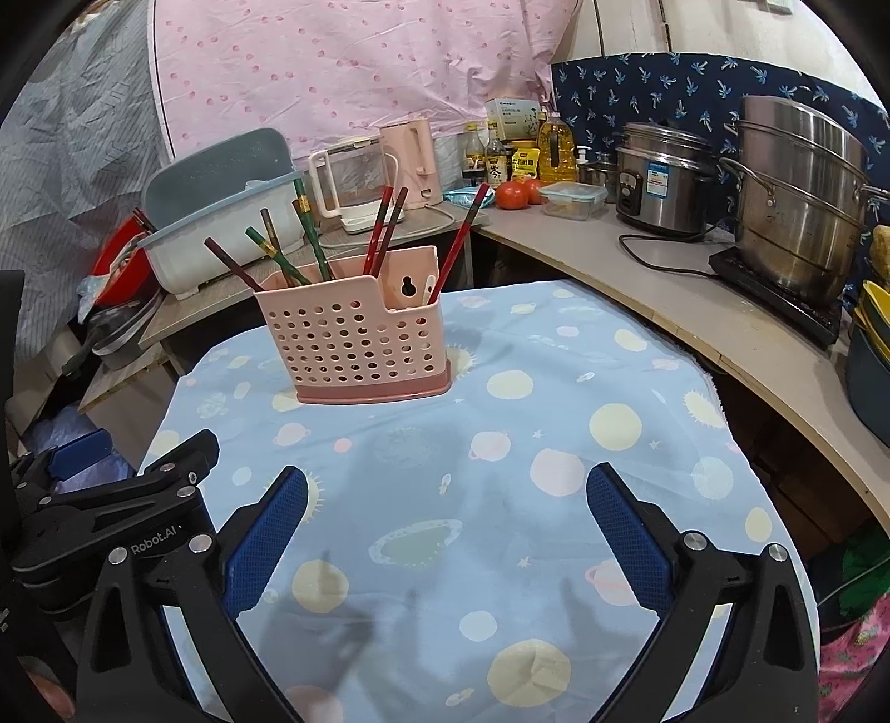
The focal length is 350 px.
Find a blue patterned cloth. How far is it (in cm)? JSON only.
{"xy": [446, 580], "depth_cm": 21.7}
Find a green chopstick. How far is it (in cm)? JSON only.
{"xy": [251, 232], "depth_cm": 26.0}
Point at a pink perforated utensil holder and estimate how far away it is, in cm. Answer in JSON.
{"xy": [354, 340], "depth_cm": 32.8}
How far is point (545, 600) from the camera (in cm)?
19.5
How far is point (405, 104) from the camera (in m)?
0.795
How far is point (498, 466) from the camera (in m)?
0.292
